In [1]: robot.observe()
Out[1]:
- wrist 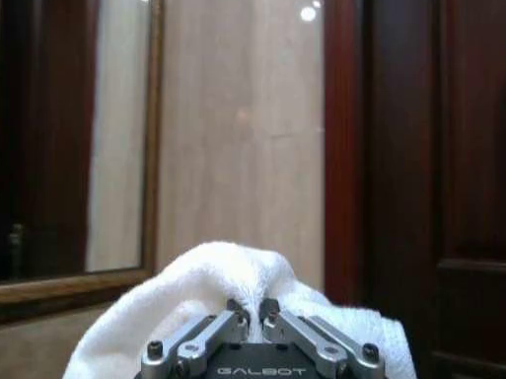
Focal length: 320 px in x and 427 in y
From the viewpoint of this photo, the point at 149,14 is 769 mm away.
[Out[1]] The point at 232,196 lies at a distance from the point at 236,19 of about 336 mm.
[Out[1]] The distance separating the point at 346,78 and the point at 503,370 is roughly 484 mm.
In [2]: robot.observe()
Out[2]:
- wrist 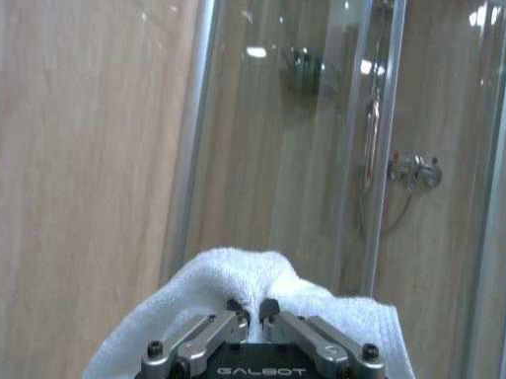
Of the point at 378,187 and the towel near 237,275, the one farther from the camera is the point at 378,187.
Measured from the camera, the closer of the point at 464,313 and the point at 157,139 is the point at 157,139.
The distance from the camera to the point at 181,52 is 754 mm.
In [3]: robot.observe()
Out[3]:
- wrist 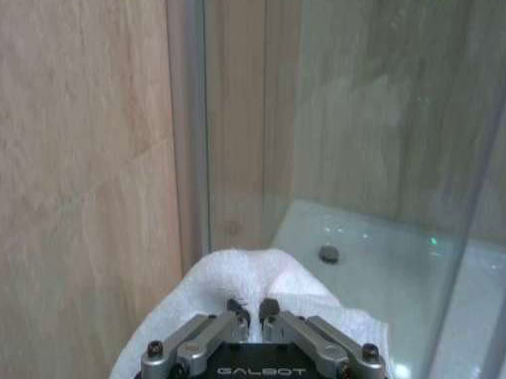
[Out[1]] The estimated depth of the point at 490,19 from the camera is 646 mm.
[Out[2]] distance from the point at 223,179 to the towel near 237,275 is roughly 580 mm
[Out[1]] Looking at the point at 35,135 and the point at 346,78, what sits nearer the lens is the point at 346,78.
